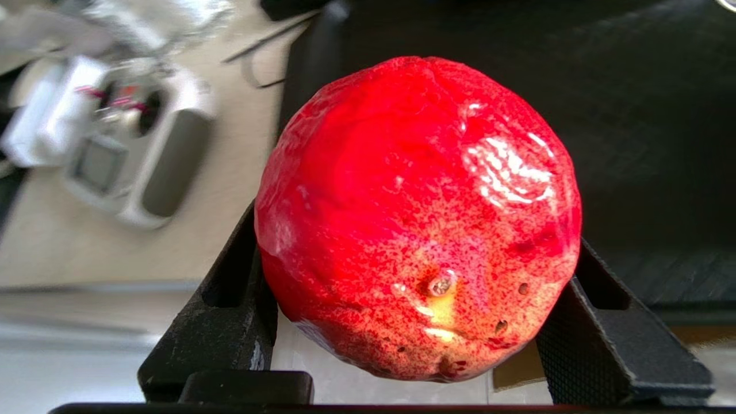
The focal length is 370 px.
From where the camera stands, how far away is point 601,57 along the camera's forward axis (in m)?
0.245

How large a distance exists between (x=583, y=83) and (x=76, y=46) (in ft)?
1.736

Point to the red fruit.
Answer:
(417,218)

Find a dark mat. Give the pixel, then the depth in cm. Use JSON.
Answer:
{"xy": [632, 143], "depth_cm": 22.2}

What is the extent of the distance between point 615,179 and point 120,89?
439mm

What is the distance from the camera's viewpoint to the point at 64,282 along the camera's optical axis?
1.209ft

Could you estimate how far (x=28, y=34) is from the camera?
1.398ft

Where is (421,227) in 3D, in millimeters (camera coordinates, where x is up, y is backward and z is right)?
(-4, -67, 9)

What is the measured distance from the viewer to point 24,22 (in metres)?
0.417

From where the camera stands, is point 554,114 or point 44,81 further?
point 44,81

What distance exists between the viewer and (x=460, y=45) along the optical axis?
11.57 inches

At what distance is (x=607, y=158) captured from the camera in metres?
0.226

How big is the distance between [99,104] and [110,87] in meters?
0.022

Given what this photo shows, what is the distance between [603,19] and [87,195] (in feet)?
1.480

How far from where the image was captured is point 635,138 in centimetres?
22.3

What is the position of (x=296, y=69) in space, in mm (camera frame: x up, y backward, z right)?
(122, -329, -65)

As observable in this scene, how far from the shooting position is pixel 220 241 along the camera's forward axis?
33.7 cm
